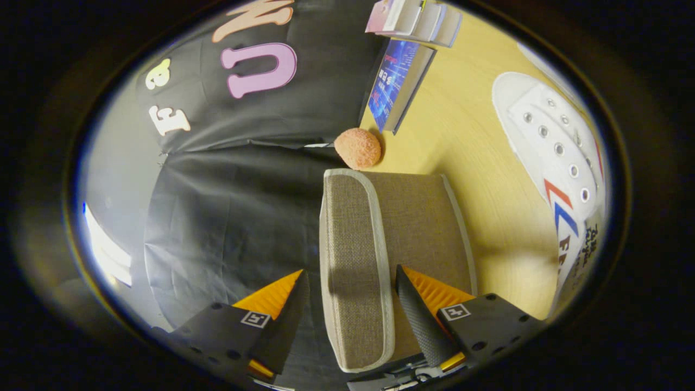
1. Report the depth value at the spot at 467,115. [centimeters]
17.0 centimeters
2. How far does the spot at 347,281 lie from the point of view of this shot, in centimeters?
13.4 centimeters
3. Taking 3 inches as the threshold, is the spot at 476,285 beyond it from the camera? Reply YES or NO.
YES
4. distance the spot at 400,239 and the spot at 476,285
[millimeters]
134 millimeters
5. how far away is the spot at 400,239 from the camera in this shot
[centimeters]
16.6 centimeters
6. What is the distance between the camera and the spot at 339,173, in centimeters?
18.3 centimeters
